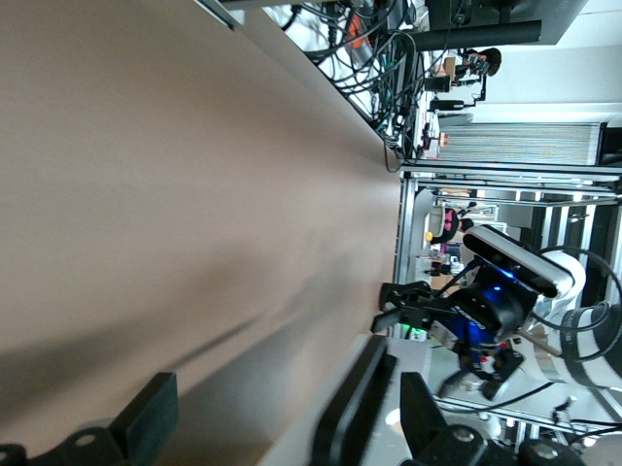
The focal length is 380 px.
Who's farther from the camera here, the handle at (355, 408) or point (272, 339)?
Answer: point (272, 339)
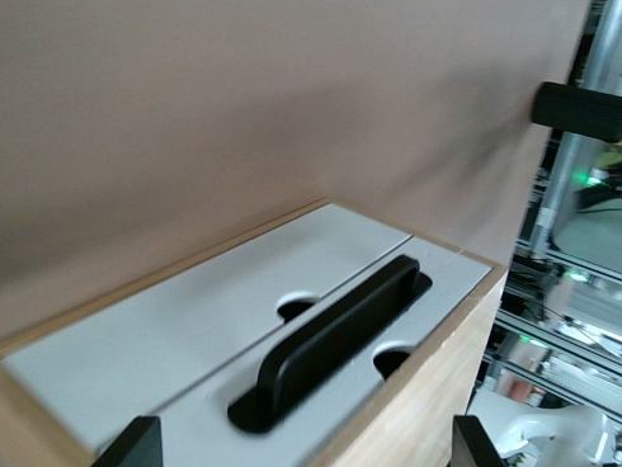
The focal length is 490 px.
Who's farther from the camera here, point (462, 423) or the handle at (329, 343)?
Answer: the handle at (329, 343)
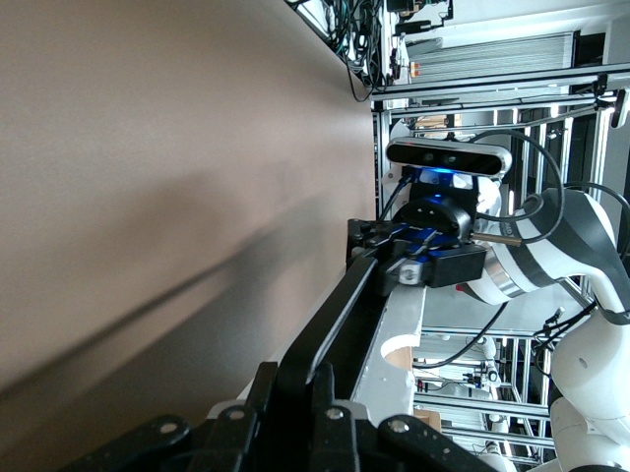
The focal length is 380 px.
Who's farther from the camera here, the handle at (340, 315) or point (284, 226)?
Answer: point (284, 226)
